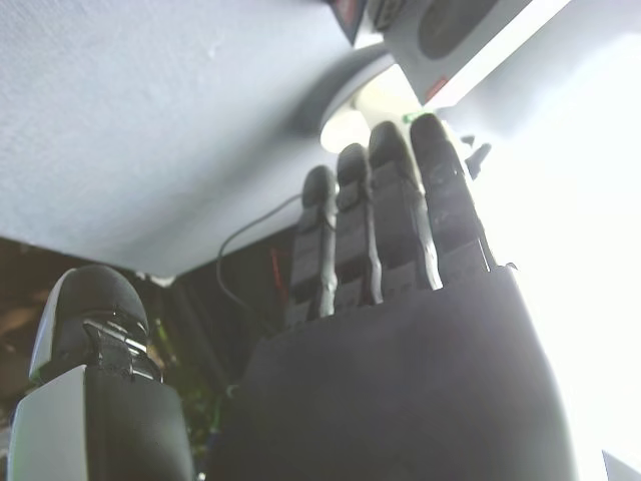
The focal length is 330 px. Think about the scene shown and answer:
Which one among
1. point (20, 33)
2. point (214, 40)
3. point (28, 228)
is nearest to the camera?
point (20, 33)

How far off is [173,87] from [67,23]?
0.275 feet

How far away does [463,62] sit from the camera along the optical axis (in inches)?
8.31

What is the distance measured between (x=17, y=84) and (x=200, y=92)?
0.386 feet

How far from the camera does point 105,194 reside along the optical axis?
1.147 feet

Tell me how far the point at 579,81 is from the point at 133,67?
508 millimetres

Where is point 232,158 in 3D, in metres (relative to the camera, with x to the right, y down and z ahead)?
(-0.134, -0.118, 0.403)

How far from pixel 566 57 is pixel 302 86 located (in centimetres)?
35.1

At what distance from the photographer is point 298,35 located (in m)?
0.266

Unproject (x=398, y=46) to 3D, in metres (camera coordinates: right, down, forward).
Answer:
(0.041, -0.155, 0.243)

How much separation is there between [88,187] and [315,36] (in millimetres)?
261

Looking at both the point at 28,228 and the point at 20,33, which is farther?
the point at 28,228

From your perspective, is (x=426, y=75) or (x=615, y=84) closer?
(x=426, y=75)

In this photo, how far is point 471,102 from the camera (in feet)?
1.723

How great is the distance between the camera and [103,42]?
194mm

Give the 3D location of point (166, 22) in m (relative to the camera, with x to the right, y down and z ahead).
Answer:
(-0.109, -0.145, 0.202)

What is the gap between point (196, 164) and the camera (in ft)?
1.237

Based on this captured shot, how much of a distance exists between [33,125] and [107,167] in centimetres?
8.4

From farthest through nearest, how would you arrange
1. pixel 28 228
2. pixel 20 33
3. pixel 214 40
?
pixel 28 228, pixel 214 40, pixel 20 33

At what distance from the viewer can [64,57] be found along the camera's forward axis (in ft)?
0.624

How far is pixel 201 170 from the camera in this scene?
0.396 m

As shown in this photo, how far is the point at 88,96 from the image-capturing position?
8.87 inches

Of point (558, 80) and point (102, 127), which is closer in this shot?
point (102, 127)
